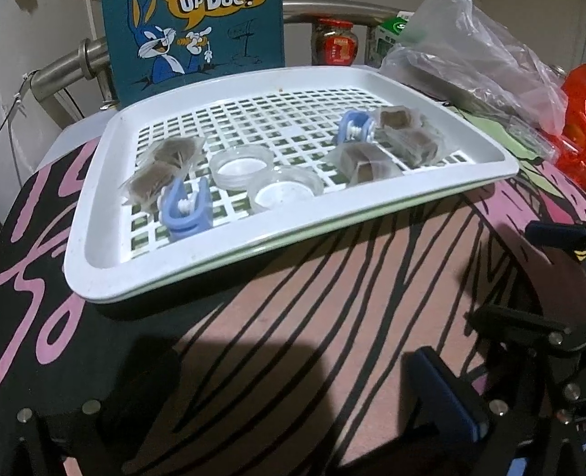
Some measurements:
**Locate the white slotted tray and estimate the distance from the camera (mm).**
column 226, row 252, 101 mm

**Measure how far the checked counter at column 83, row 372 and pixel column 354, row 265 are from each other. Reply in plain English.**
I can't tell, because I don't see any checked counter.

